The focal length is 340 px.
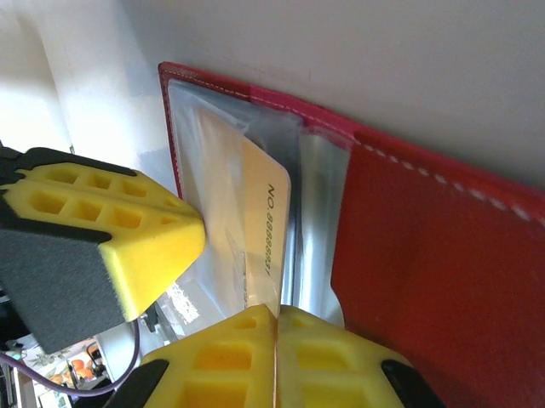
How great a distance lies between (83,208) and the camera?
4.54 inches

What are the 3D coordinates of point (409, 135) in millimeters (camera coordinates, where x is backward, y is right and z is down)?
(-61, 25, -13)

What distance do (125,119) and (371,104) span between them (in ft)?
0.670

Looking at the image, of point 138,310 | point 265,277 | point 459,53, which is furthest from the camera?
point 138,310

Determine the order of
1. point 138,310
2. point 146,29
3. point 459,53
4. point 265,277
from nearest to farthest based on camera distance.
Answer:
point 459,53 → point 265,277 → point 138,310 → point 146,29

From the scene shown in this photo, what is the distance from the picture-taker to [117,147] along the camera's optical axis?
281 millimetres

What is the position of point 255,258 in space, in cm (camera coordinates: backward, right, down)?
(-9.8, -0.5, 1.6)

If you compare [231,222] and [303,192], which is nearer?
[303,192]

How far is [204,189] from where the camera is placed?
0.120 m

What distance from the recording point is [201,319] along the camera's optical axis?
0.232 metres

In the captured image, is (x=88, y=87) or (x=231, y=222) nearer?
(x=231, y=222)

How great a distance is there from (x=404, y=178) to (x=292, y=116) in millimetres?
33

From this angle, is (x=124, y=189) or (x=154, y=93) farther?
(x=154, y=93)

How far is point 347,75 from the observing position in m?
0.068

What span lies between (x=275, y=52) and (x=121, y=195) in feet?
0.260

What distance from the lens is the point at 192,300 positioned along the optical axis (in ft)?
0.766

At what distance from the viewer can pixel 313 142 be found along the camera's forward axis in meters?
0.077

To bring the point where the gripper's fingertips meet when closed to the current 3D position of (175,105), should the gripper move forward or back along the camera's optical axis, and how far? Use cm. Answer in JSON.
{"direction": "forward", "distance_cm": 2.9}

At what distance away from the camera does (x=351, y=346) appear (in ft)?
0.225

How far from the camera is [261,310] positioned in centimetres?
8.6

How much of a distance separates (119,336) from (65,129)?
0.373 m

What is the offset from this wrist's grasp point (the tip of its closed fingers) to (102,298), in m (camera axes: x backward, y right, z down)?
(-0.017, -0.058, -0.002)

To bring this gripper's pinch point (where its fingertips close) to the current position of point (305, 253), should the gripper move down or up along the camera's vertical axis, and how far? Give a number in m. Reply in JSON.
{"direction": "up", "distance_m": 0.020}

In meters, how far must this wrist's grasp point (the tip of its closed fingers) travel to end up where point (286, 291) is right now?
0.010

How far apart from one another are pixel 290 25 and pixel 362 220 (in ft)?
0.156

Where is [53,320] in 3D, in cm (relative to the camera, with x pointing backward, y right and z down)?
(-11.1, -7.3, 3.9)

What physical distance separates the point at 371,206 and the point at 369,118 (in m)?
0.018
